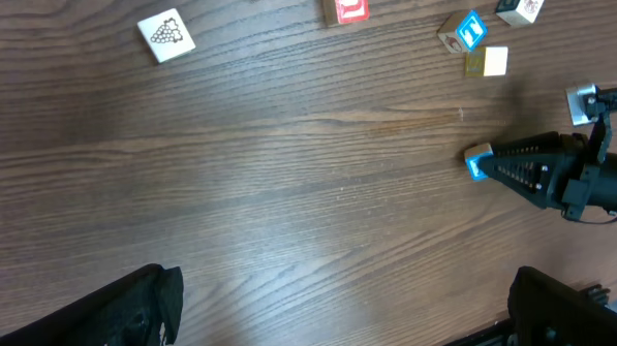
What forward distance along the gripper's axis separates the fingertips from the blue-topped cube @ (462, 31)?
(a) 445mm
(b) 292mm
b

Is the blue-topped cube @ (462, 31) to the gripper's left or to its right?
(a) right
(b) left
a

